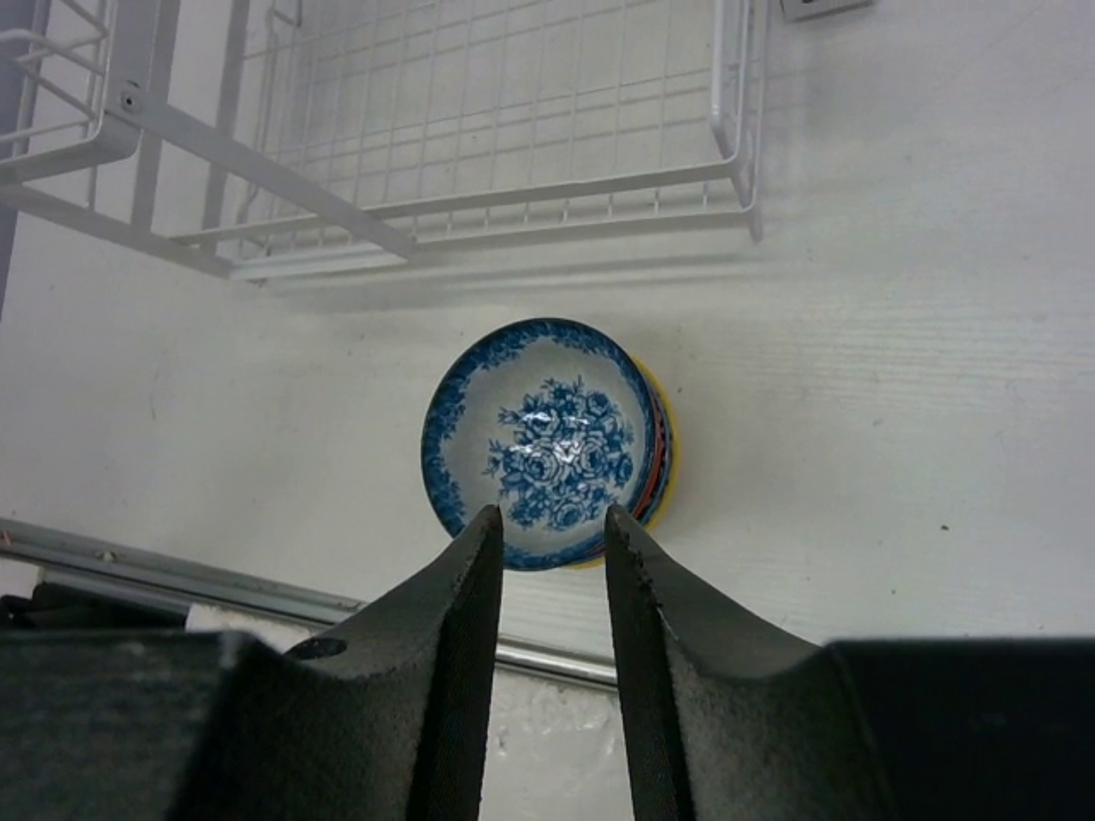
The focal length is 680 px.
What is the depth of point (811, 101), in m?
0.38
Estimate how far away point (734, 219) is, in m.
0.39
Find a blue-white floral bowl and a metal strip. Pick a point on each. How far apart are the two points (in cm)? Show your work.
Blue-white floral bowl: pixel (544, 442), depth ≈ 35.2 cm
Metal strip: pixel (206, 584), depth ≈ 52.4 cm
Offset in the image plane ≈ 29.4 cm
Depth offset = 52.4 - 35.2 = 17.2 cm
Distance = sqrt(offset in the image plane^2 + depth offset^2) = sqrt(29.4^2 + 17.2^2) = 34.1 cm
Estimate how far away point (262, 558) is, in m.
0.51
